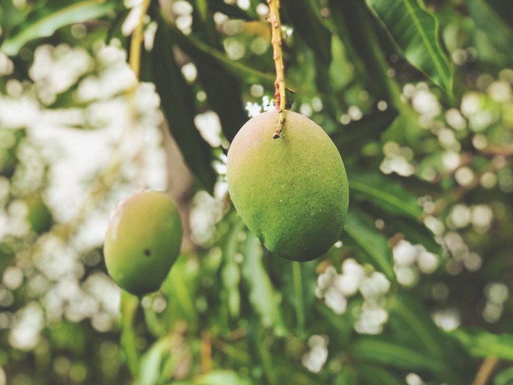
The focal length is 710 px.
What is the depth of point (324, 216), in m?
0.465
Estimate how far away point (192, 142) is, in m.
0.681
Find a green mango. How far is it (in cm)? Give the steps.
Pixel: (289, 185)
Edges: (260, 114), (316, 257)
Span in pixels = √((316 - 260)² + (257 - 114)²) = 154 px
True span ≈ 10.2 cm
Depth = focal length × true span / span in pixels = 710 × 10.2 / 154 = 47.0 cm
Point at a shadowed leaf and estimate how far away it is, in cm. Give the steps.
Pixel: (181, 109)
Edges: (161, 23), (209, 191)
Span in pixels = √((209 - 161)² + (191 - 23)²) = 175 px
True span ≈ 17.0 cm
Depth = focal length × true span / span in pixels = 710 × 17.0 / 175 = 69.0 cm
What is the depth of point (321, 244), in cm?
47.3
